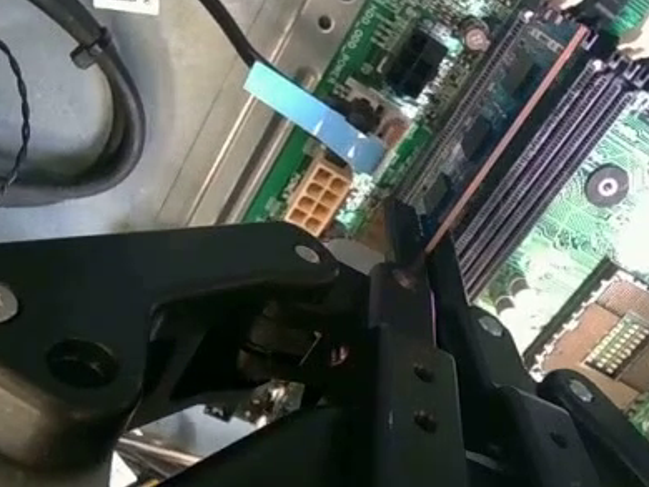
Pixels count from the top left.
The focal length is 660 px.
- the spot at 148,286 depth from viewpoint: 0.087 m.
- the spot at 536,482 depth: 0.079 m.
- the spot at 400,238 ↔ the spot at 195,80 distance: 0.079 m.
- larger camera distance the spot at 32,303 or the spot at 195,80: The spot at 195,80.
